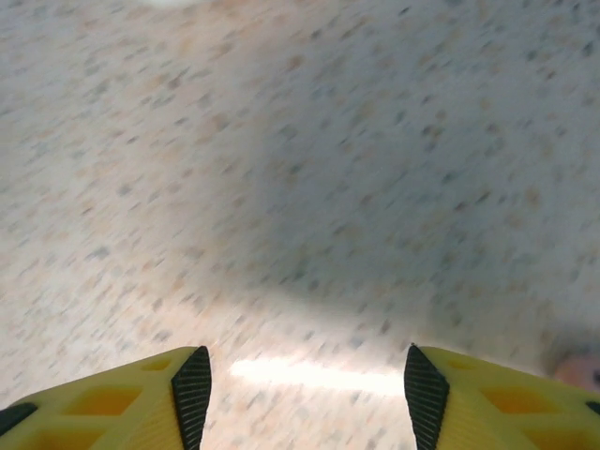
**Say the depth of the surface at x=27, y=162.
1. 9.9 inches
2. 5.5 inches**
2

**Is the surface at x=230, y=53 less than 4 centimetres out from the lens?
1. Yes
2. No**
2

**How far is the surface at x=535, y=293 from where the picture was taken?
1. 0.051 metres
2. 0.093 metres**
2

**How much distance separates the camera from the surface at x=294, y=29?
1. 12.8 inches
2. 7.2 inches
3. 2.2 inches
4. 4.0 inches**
4

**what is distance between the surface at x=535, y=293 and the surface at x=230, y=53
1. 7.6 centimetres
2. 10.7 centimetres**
2

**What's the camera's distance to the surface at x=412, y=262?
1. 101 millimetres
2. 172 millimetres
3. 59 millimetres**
1

